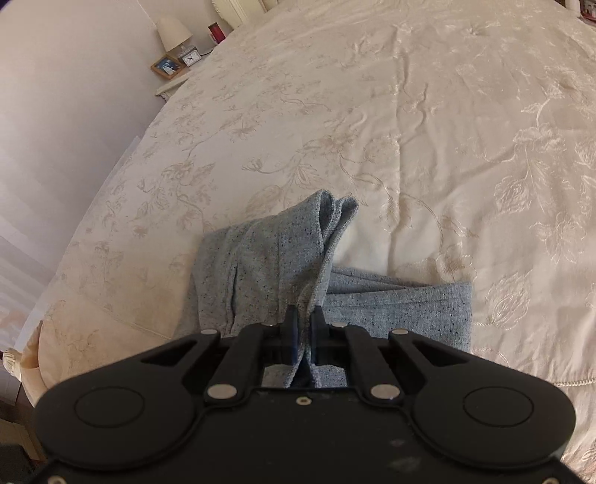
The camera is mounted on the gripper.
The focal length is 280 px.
(1) Less than 300 cm between the lens and the spot at pixel (102, 87)? Write 1 for yes and 0 for no.
Solution: 1
(2) From where this photo was taken, how far away is the spot at pixel (97, 189)? Answer in a sentence.
Solution: The photo places the spot at pixel (97, 189) at a depth of 127.0 cm.
(3) How far away does the spot at pixel (415, 156) sit from the point where this was shot? Answer in a sentence.
Solution: The spot at pixel (415, 156) lies at roughly 35.0 cm from the camera.
